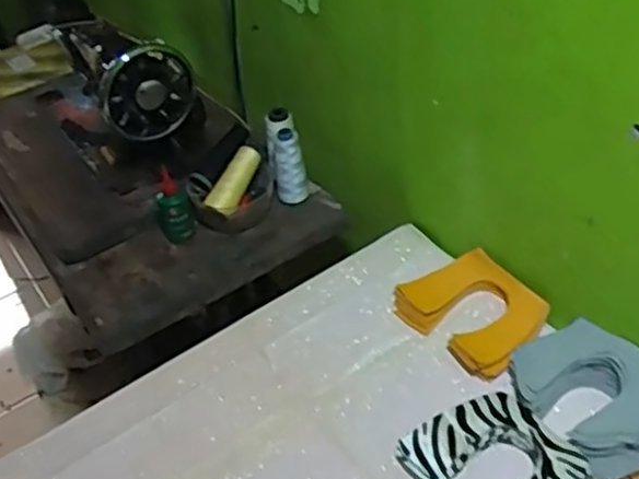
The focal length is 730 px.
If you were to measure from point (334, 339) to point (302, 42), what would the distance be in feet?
1.459

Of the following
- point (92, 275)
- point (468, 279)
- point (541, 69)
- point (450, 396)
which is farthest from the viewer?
point (92, 275)

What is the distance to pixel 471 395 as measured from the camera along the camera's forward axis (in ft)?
2.613

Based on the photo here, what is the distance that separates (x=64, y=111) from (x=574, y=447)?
0.964 m

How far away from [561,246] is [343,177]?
365 mm

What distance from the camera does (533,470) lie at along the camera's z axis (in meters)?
0.698

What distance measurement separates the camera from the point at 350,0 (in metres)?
0.923

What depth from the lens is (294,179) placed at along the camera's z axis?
3.476 feet

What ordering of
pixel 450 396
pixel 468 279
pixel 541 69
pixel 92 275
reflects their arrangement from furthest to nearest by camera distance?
1. pixel 92 275
2. pixel 468 279
3. pixel 450 396
4. pixel 541 69

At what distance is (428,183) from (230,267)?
0.948ft

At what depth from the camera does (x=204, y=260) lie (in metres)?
1.000

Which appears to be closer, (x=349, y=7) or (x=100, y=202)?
(x=349, y=7)

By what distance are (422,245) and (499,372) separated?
21.6 cm

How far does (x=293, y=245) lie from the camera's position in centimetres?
103.5

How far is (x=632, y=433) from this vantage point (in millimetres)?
701

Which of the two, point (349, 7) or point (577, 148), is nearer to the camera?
point (577, 148)

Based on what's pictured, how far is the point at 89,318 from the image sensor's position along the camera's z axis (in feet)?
3.122

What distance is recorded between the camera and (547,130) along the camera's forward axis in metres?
0.727

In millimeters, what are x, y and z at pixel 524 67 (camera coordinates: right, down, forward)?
(200, -168, 715)

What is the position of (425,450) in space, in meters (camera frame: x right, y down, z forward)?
(0.103, 0.206, 0.723)

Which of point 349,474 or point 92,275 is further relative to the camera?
point 92,275

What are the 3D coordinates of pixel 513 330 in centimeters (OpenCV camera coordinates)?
(21.8, 10.2, 82.8)

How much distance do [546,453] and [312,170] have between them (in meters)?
0.530
